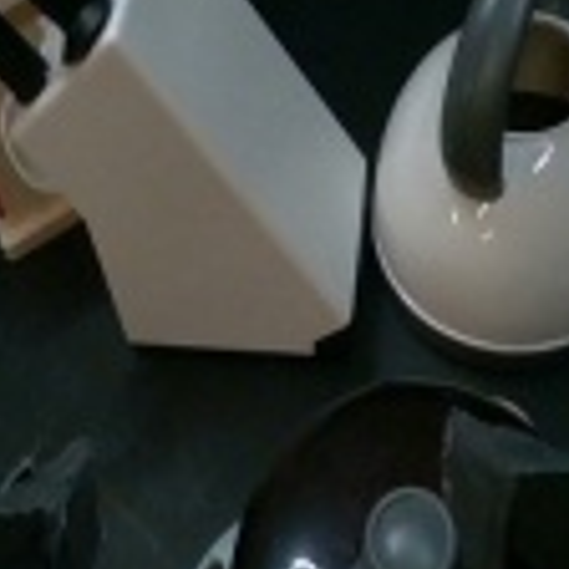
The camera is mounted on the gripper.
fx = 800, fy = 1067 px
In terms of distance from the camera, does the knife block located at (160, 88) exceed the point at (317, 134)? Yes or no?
no
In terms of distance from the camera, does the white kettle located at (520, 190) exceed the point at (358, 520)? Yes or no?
yes
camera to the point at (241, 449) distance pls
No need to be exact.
The z-distance from the camera to the point at (241, 449) is 34 cm.
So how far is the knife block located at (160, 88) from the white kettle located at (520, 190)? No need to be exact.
The vector from the knife block located at (160, 88) to the white kettle located at (520, 190) has a length of 14 cm.
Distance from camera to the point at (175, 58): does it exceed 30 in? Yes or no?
no
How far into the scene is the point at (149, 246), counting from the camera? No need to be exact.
Looking through the camera, the point at (149, 246) is about 33 cm away.
